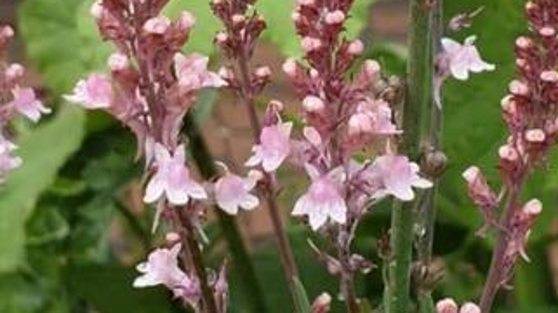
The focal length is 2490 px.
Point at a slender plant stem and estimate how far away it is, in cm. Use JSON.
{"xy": [233, 240], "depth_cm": 81.4}
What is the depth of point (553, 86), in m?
0.565
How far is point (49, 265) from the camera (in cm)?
85.0
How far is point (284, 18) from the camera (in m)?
0.788
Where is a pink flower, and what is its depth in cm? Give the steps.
Position in the image: (172, 178)
Opposite edges: (157, 143), (183, 204)
Span in the image = sqrt((183 - 157)^2 + (204 - 143)^2) = 66 px
Real span ≈ 1.5 cm
Depth = focal length * real span / span in the image = 2490 * 1.5 / 66 = 56.6 cm
